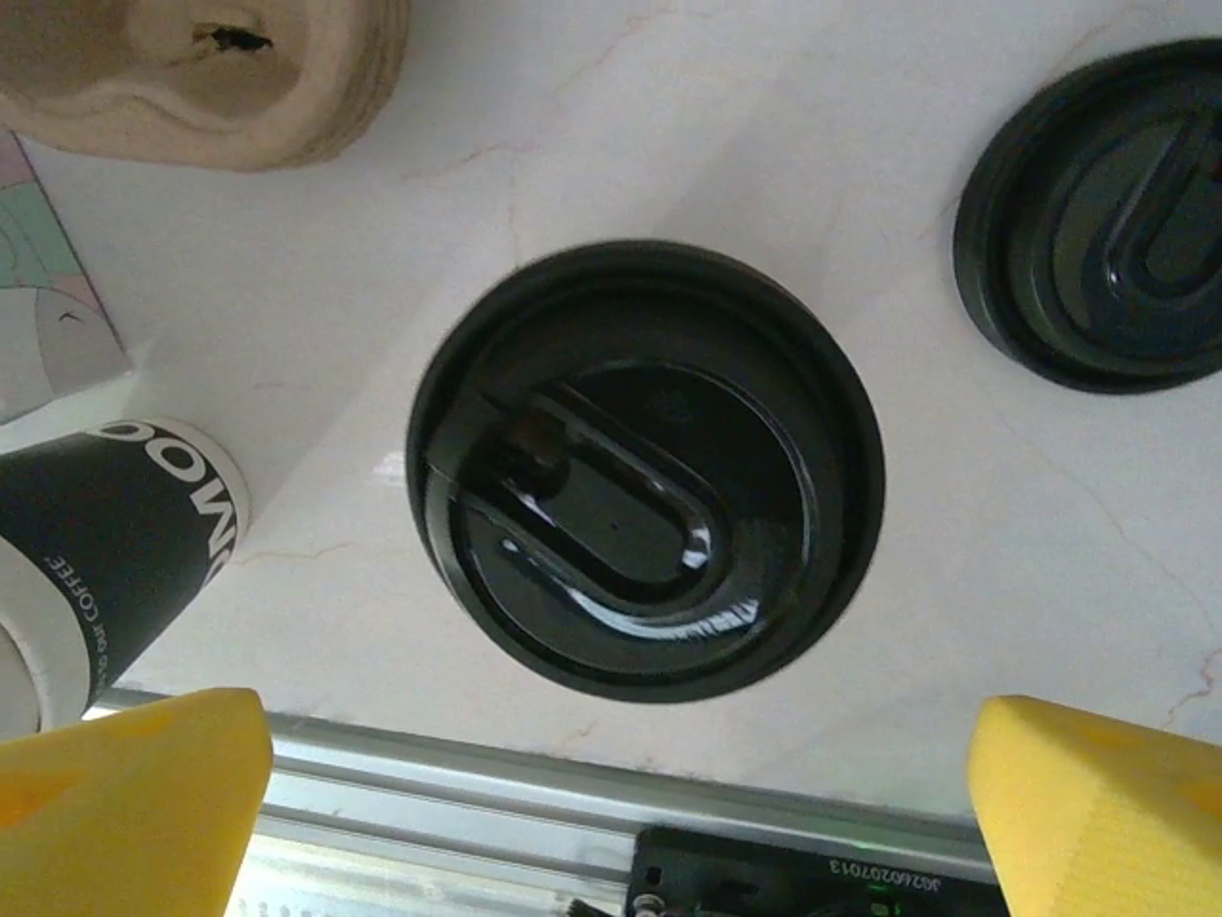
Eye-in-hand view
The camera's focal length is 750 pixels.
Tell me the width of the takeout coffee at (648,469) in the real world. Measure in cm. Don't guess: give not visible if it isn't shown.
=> 8.1
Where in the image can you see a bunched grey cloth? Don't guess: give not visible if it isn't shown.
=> not visible
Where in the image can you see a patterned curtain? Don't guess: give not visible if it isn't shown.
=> not visible
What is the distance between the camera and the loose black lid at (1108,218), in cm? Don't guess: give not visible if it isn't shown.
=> 18.4
